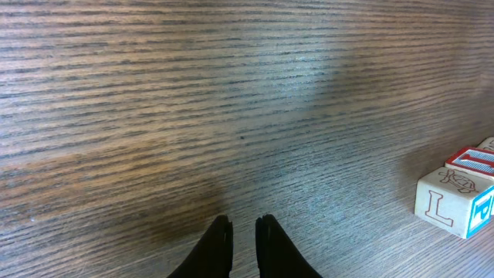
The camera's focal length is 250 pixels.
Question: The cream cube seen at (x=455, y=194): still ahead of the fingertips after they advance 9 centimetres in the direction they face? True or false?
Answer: false

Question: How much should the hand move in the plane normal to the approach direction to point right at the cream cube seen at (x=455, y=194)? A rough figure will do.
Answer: Go 13 centimetres to the right and 2 centimetres down.

